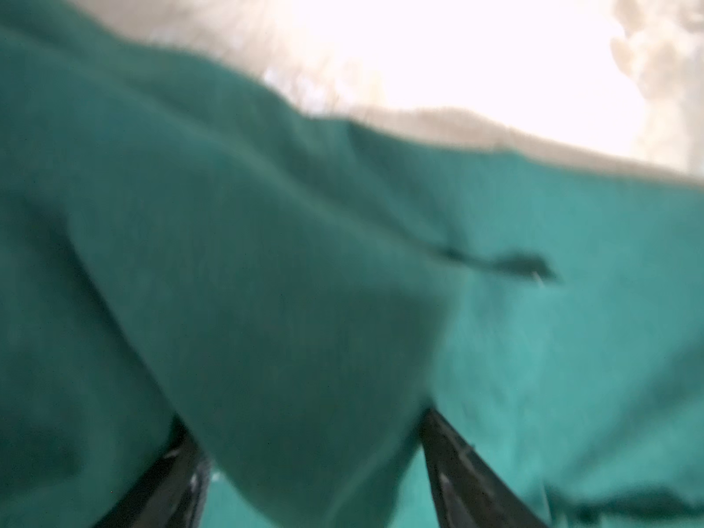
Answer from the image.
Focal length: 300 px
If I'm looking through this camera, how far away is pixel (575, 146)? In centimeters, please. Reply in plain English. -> It's roughly 11.7cm from the lens.
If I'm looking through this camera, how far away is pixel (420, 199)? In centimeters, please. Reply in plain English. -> It's roughly 10.4cm from the lens.
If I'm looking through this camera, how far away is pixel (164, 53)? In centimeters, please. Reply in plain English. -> It's roughly 8.0cm from the lens.
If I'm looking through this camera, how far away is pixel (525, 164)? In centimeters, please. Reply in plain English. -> It's roughly 11.3cm from the lens.
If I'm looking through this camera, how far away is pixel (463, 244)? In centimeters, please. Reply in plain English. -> It's roughly 10.9cm from the lens.
